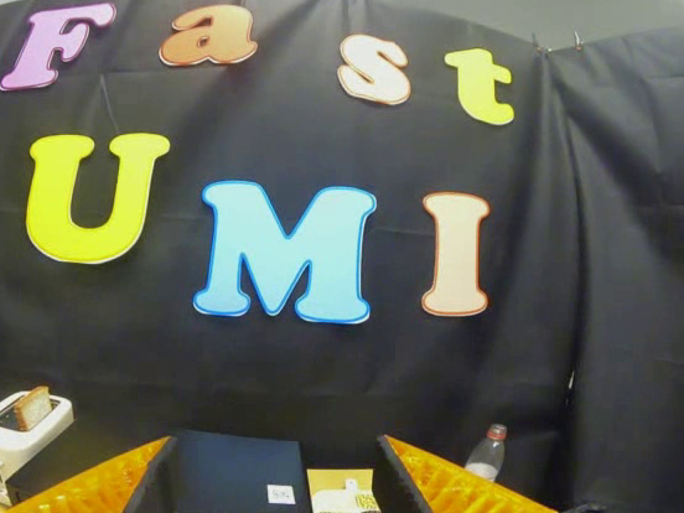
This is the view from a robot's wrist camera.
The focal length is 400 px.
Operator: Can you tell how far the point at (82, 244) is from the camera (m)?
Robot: Its depth is about 0.672 metres.
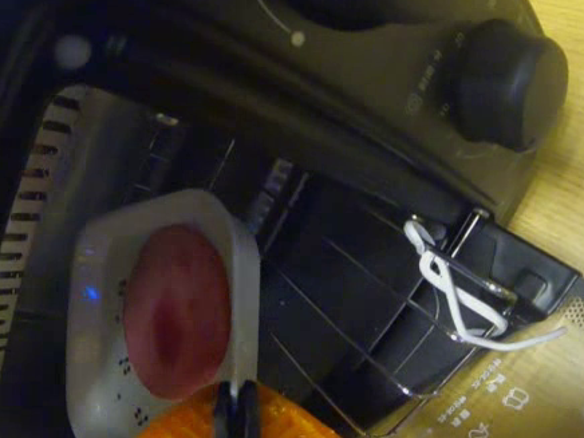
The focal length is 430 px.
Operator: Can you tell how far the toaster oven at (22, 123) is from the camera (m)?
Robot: Its depth is about 0.058 metres.
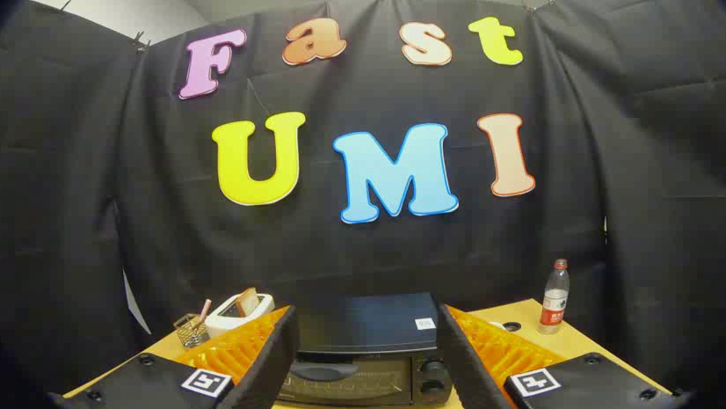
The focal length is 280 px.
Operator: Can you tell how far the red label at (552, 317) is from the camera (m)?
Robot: Its depth is about 0.519 metres.
